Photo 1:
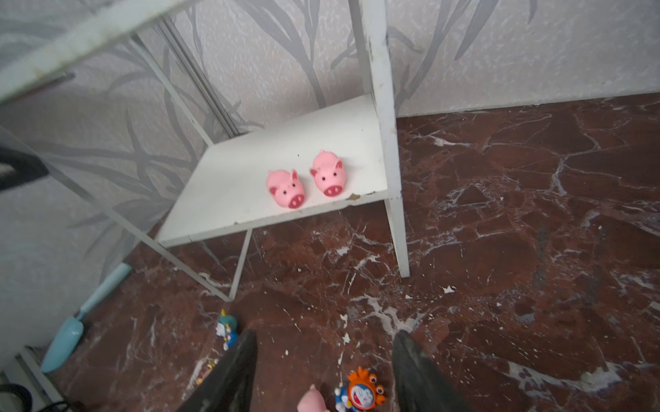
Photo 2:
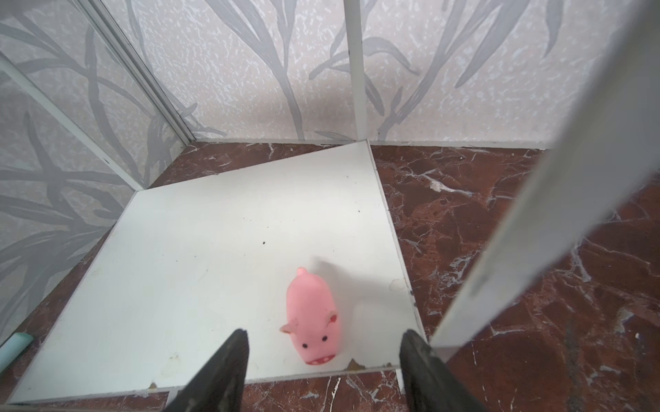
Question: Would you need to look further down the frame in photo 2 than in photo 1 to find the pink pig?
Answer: yes

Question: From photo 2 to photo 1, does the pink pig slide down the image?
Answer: no

